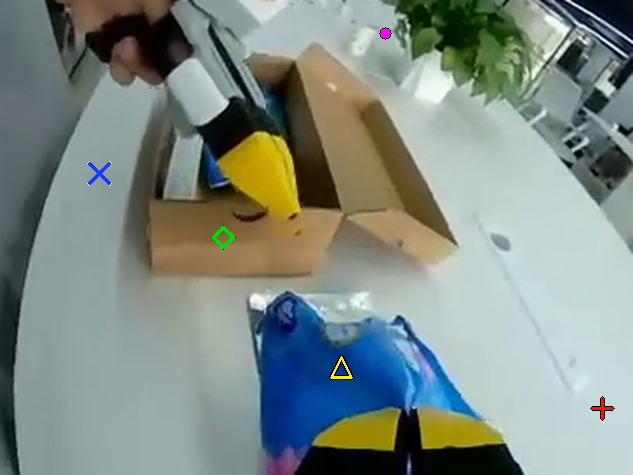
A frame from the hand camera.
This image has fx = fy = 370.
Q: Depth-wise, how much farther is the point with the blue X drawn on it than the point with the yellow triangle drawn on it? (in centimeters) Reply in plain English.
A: 21.7 centimetres, approximately.
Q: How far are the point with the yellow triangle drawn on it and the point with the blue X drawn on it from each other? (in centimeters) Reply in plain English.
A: Around 35.5 centimetres.
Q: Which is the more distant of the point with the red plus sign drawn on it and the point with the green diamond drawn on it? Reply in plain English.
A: The point with the red plus sign drawn on it is the farther one.
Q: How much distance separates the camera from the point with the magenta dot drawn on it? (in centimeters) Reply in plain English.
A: It's roughly 112.4 centimetres from the lens.
